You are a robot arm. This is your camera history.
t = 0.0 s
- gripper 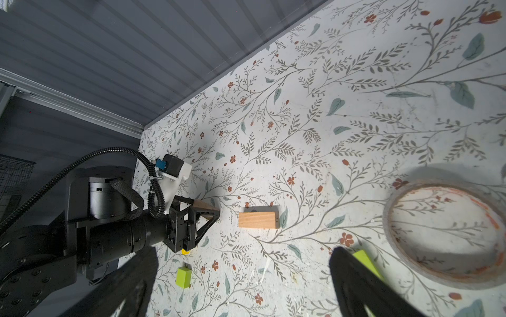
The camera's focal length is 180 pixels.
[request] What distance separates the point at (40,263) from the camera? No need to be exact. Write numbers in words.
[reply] Nineteen centimetres
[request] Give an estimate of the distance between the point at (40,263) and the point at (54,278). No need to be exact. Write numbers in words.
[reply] Two centimetres
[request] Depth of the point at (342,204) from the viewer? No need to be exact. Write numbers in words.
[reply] Twenty-four centimetres
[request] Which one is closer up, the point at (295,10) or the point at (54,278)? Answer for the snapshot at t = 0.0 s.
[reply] The point at (54,278)
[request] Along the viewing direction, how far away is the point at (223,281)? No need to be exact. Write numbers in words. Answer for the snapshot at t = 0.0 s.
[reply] Thirty-three centimetres
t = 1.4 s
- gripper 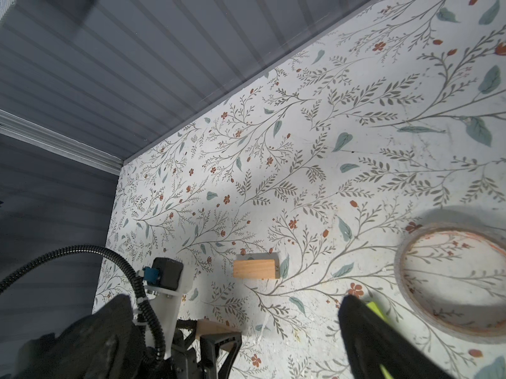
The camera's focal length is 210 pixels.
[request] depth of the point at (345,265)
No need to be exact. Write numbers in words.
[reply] Twenty-seven centimetres
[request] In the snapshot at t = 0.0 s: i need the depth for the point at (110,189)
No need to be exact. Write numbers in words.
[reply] Twenty-three centimetres
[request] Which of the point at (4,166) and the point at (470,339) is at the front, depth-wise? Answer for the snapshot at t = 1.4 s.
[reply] The point at (470,339)
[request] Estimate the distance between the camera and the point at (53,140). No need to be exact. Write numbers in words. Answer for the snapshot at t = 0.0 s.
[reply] Fifty-eight centimetres
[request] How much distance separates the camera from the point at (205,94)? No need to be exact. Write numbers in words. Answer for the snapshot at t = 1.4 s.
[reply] Fifty-four centimetres
